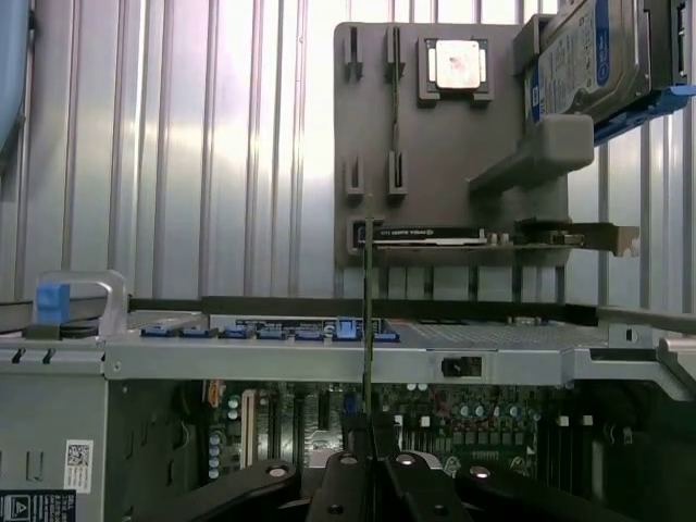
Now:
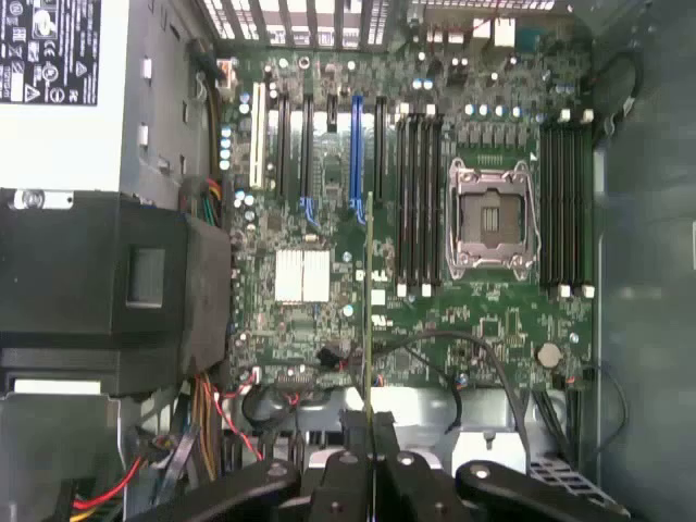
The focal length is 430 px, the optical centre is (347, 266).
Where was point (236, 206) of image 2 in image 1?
hidden
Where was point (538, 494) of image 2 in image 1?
on the gripper
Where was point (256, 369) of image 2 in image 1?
hidden
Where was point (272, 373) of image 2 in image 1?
hidden
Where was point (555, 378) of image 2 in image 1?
hidden
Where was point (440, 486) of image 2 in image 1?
on the gripper
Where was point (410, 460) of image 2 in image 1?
on the gripper
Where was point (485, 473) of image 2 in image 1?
on the gripper
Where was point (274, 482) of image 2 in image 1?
on the gripper
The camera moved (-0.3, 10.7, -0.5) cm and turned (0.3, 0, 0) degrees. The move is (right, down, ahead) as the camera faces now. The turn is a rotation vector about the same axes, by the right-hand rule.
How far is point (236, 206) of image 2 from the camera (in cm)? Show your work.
Same point in image 1: hidden, so can't triangulate
Estimated depth ≈ 35.9 cm
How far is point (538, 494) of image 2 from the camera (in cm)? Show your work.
Same point in image 1: it moves with the camera, so can't triangulate
Estimated depth ≈ 8.5 cm
